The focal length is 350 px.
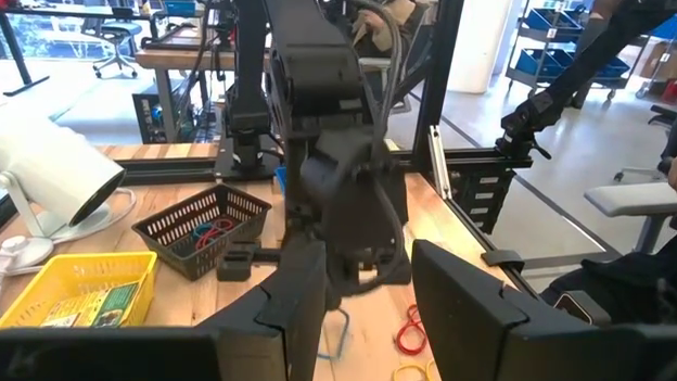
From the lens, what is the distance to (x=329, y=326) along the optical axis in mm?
407

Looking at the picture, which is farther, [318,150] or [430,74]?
[430,74]

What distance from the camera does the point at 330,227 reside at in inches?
9.08

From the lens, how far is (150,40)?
1.882 m

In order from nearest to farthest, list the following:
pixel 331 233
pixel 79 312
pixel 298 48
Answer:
pixel 331 233 < pixel 298 48 < pixel 79 312

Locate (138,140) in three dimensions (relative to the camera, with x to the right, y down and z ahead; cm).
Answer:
(-153.2, -38.2, 268.6)

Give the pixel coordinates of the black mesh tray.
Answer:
[203,230]

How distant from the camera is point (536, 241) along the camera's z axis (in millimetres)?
1967

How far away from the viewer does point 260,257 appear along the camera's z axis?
1.120 feet

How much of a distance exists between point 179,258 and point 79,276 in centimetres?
11.3

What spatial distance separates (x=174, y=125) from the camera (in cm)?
197.2

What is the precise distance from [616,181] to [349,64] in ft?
10.500

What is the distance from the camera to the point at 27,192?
45.5 cm

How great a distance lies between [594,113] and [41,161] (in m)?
5.216

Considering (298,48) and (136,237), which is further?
(136,237)

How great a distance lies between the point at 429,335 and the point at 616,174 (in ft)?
11.399

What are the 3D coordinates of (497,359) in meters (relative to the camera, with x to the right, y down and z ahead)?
(0.028, 0.029, 0.060)

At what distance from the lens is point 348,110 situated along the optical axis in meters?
0.276
